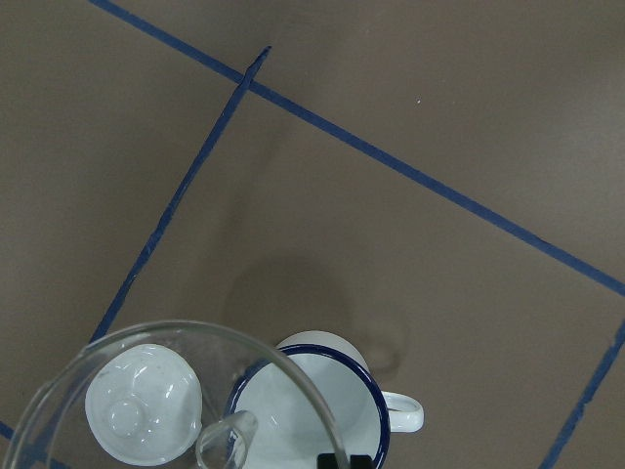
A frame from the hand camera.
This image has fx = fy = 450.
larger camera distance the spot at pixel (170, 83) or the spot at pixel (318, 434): The spot at pixel (170, 83).
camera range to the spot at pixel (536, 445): 39.1 cm.
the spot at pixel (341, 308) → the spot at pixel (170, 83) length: 26.5 cm.
